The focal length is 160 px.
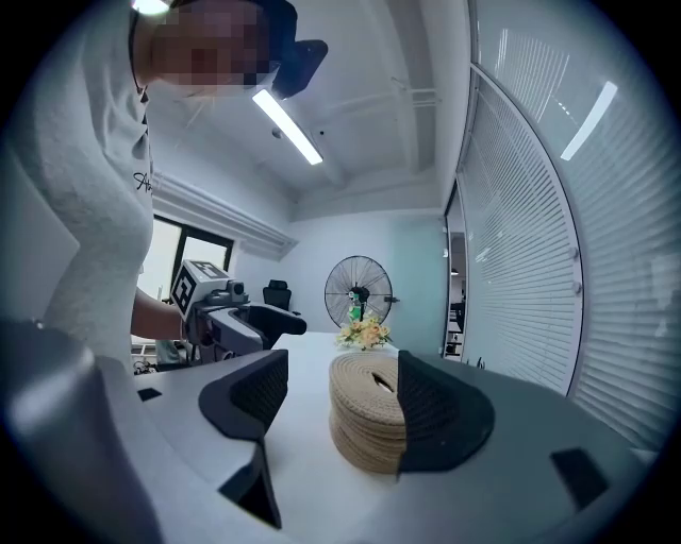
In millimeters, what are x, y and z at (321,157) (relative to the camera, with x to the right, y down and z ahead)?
(-281, -1608, 1934)

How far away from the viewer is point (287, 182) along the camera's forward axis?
3.153m

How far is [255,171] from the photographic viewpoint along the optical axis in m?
2.532

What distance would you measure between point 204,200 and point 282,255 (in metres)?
1.962

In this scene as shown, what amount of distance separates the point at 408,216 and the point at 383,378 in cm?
260.1

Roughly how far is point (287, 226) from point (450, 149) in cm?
329.1

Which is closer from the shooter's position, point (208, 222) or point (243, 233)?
point (208, 222)

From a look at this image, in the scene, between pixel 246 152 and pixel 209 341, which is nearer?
pixel 209 341

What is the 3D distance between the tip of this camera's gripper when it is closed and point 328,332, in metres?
2.728

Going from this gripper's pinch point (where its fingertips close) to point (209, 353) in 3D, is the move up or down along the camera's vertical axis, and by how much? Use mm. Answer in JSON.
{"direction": "down", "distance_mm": 48}

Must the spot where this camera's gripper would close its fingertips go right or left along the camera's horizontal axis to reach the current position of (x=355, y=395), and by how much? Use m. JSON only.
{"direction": "right", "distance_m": 0.025}

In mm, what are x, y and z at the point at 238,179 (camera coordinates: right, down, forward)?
(-1768, -1626, 2242)

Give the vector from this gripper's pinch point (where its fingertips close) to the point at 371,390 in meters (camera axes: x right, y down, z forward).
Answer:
(0.050, 0.118, 0.096)

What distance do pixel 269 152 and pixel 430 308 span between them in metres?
3.674

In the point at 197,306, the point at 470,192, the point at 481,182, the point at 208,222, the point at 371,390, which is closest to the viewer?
the point at 197,306

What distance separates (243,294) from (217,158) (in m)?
3.002

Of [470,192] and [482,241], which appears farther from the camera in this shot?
[470,192]

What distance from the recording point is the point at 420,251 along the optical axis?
2225mm

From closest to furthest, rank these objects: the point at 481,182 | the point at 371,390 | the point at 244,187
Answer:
the point at 371,390 → the point at 481,182 → the point at 244,187

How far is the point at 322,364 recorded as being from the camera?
0.486m

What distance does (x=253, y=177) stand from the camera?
252.0 centimetres

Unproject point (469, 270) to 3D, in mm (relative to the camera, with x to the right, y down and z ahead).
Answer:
(1104, -29, 1181)

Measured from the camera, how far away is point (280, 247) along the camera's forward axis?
11.324ft

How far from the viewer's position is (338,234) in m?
2.868

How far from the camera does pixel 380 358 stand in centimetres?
30.9

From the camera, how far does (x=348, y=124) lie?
1884 mm

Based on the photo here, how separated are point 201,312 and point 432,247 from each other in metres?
2.541
